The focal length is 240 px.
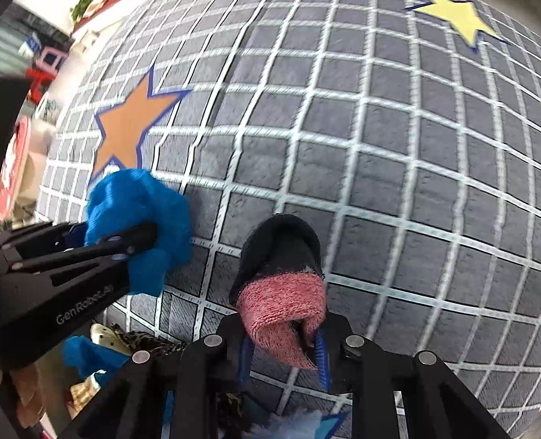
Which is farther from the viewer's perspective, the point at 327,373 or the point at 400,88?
the point at 400,88

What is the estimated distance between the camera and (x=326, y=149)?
145 mm

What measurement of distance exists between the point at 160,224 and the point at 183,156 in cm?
5.4

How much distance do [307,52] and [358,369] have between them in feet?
0.680

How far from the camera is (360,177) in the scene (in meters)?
0.139

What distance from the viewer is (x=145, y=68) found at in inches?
7.62

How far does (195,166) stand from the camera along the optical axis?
0.162 metres

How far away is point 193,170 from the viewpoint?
0.162 m

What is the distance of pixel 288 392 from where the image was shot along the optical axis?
0.132 metres

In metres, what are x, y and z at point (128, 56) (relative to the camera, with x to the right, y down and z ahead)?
(-0.179, -0.205, 0.207)

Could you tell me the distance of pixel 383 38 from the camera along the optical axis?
0.148m

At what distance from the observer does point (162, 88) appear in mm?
182

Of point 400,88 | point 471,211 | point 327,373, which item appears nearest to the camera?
point 327,373

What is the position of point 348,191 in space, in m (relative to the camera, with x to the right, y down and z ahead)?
(0.047, -0.017, 0.139)

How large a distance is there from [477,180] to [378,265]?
0.100 metres

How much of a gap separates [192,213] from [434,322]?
178 mm

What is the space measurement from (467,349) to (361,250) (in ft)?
0.377

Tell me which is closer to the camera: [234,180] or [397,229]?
[397,229]

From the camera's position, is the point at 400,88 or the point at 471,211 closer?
the point at 471,211

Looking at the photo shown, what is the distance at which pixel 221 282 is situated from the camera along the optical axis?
150 millimetres

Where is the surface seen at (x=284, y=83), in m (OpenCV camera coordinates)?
(0.009, -0.101, 0.157)

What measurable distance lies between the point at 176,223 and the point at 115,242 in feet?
0.162

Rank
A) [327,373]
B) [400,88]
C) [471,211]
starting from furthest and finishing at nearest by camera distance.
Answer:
[400,88], [471,211], [327,373]
